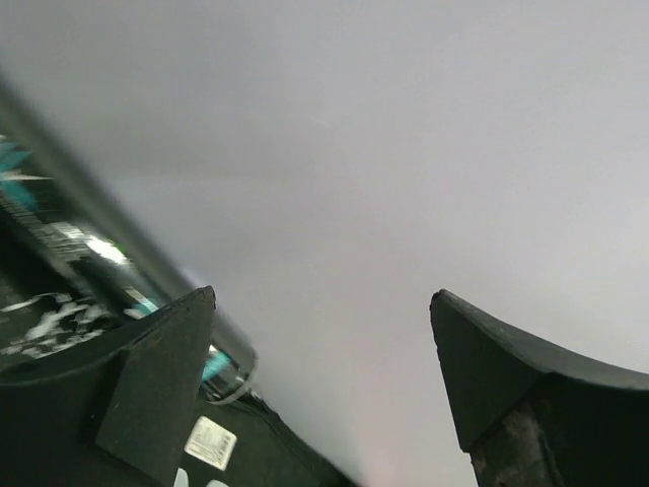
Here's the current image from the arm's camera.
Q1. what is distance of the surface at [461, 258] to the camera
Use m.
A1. About 0.291 metres.

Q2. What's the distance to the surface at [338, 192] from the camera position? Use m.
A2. About 0.272 metres.

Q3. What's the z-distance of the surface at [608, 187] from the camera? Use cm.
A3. About 23.4 centimetres.

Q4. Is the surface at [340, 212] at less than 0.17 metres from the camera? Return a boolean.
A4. False

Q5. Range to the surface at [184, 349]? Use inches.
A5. About 4.6 inches.

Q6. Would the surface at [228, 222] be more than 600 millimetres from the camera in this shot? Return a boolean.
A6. False

